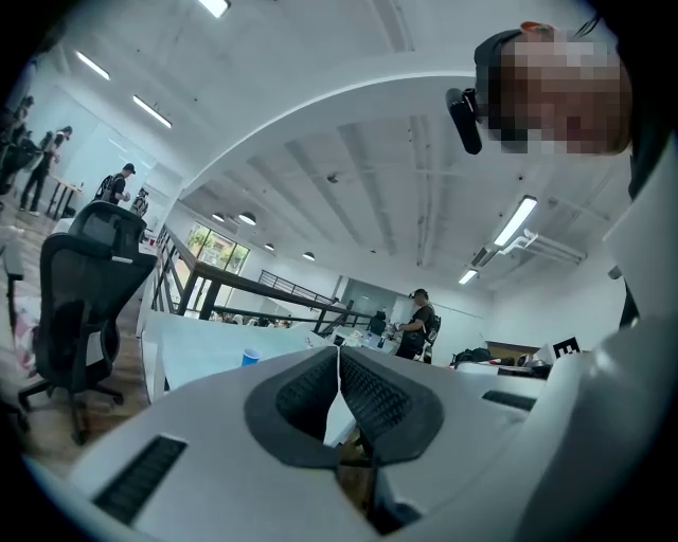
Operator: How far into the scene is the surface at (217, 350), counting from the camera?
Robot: Depth: 0.54 m.
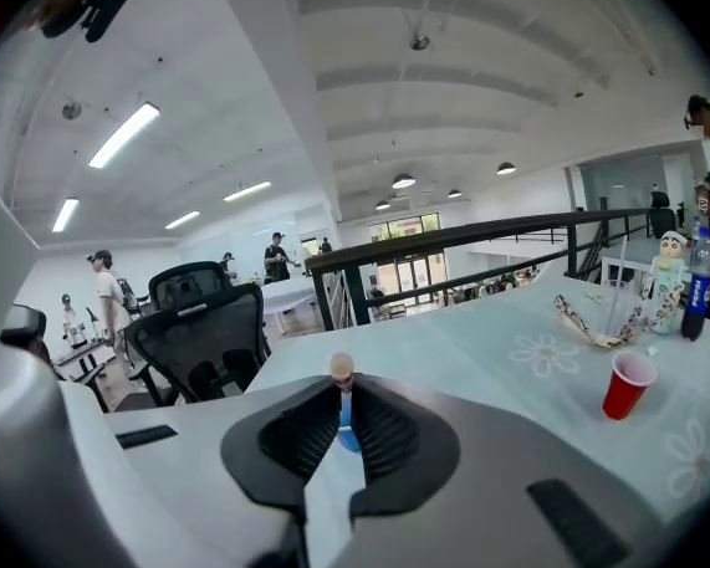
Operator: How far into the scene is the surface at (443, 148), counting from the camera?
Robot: Depth: 4.69 m.
